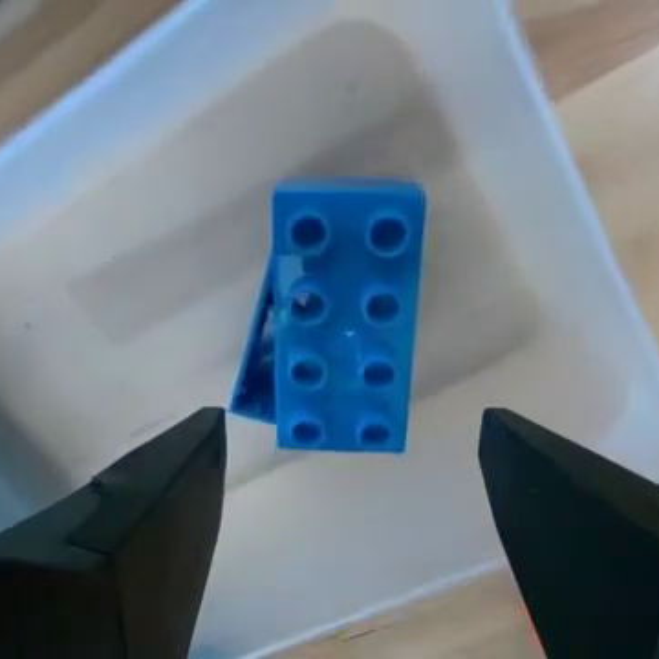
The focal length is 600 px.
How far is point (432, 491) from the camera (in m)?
0.200
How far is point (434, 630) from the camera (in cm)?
22.5
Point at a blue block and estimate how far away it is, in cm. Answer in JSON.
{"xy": [348, 222], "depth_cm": 12.1}
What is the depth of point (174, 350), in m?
0.186
